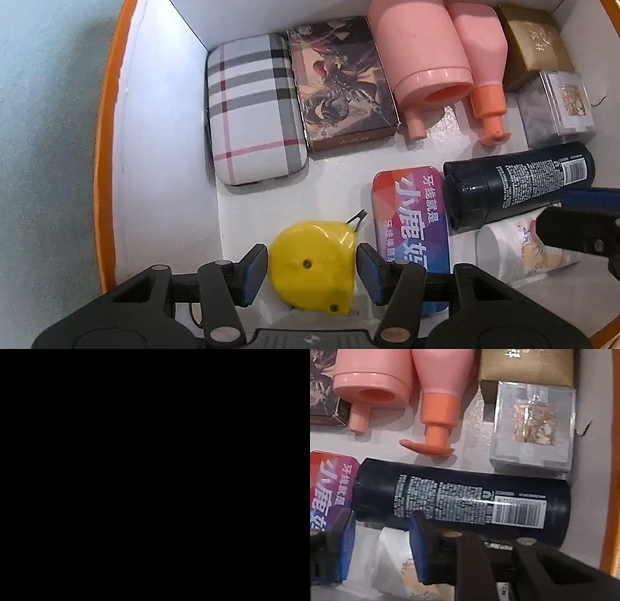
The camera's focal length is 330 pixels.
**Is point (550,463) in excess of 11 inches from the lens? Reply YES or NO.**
NO

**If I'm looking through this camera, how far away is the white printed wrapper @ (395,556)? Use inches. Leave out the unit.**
8.6

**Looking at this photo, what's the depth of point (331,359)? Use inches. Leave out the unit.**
9.4

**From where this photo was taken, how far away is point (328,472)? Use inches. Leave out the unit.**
9.1

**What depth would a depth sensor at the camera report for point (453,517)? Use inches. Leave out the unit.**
8.3

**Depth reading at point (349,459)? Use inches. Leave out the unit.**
9.2

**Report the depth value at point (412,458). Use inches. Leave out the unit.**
9.7

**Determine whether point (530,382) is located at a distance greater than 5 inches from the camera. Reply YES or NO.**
YES

